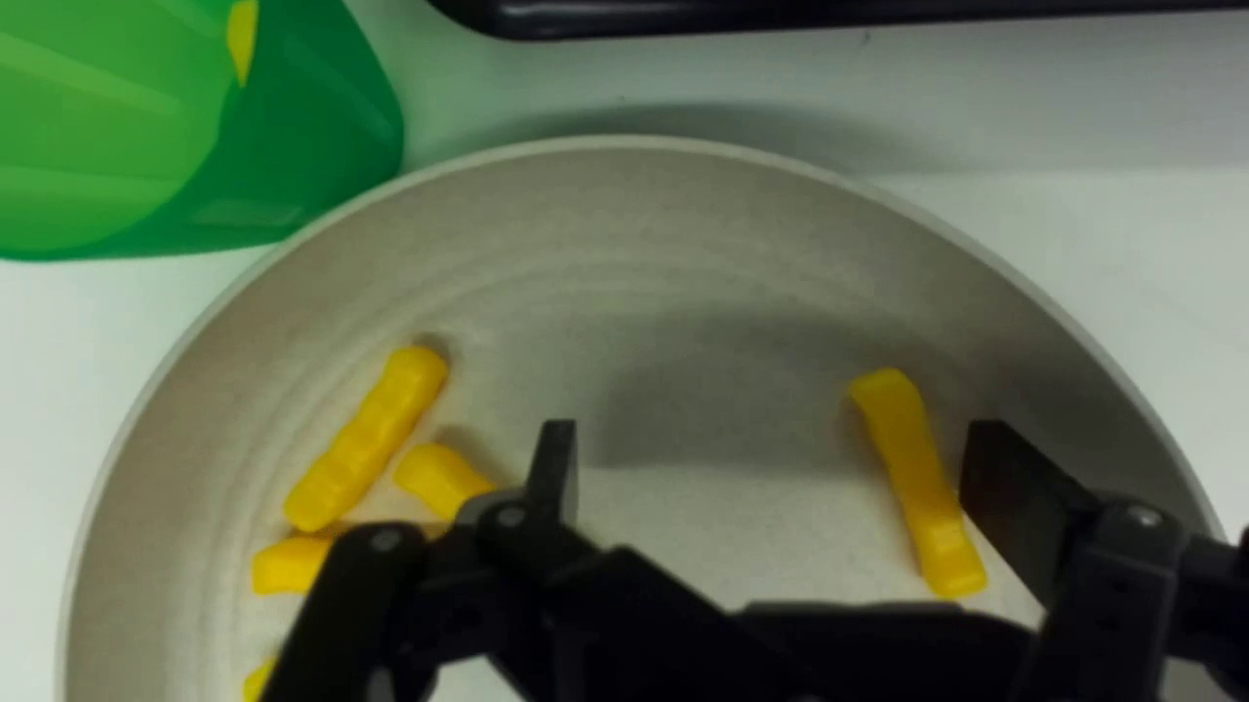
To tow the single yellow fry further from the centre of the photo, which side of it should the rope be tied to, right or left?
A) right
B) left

A

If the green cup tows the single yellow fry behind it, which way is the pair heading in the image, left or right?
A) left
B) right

A

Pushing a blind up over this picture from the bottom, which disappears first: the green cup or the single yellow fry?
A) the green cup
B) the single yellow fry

B

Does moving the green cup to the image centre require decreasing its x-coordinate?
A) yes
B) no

B

